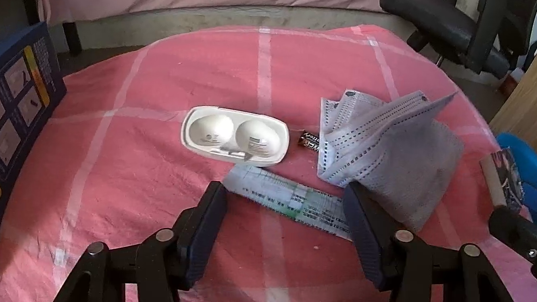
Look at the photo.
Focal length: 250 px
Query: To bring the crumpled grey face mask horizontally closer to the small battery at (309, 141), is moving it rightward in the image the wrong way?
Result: yes
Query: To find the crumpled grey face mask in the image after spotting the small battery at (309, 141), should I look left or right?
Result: right
